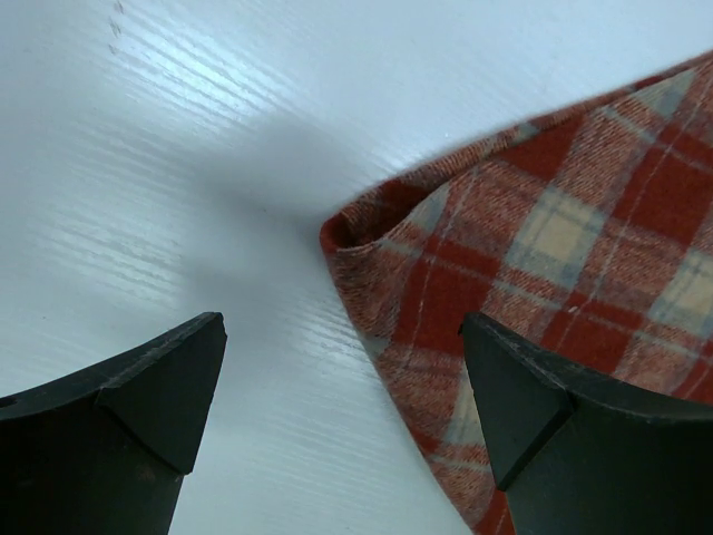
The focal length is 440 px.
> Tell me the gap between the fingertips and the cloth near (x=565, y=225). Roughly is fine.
~13 cm.
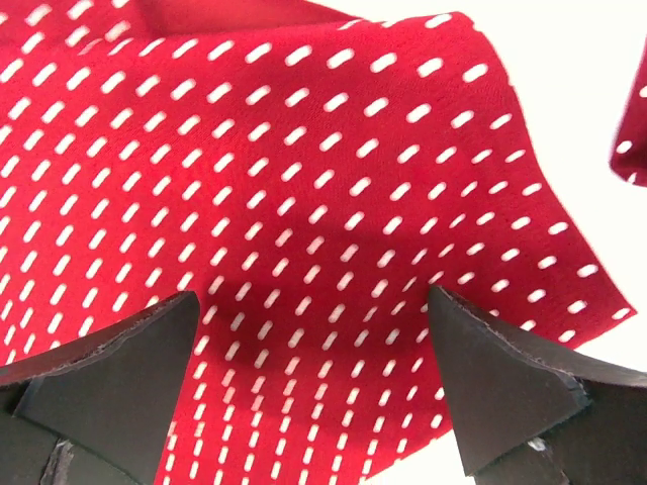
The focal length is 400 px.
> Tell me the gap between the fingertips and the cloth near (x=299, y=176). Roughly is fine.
~5 cm.
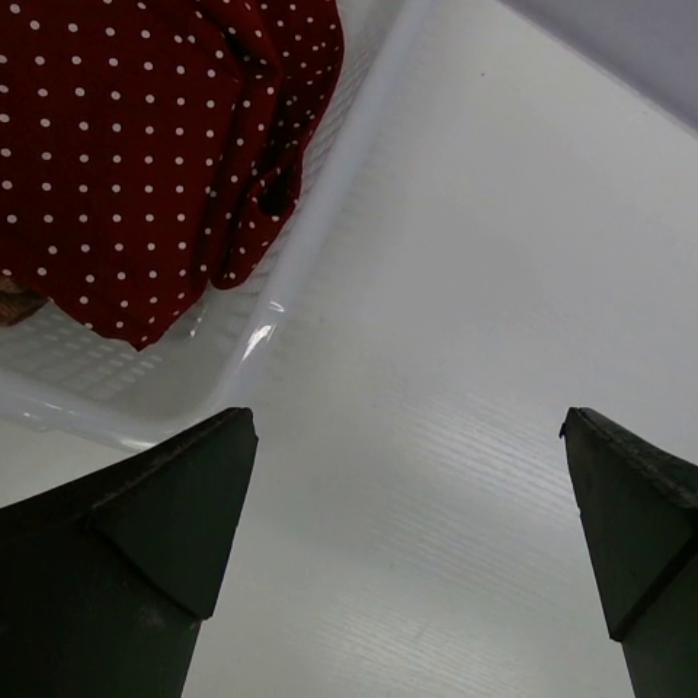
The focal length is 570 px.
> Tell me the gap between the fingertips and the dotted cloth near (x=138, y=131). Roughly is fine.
~18 cm.
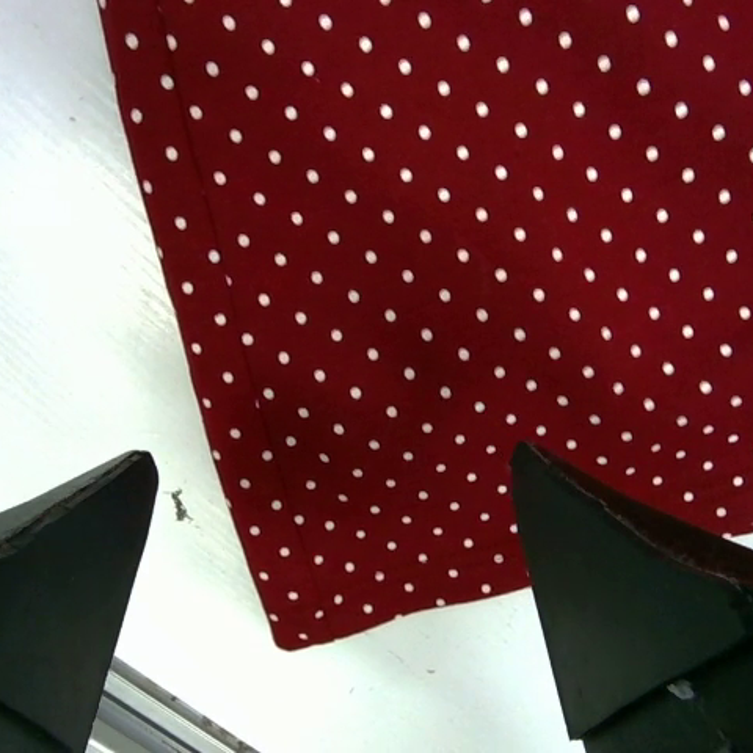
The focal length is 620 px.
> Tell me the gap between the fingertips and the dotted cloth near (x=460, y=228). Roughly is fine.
~8 cm.
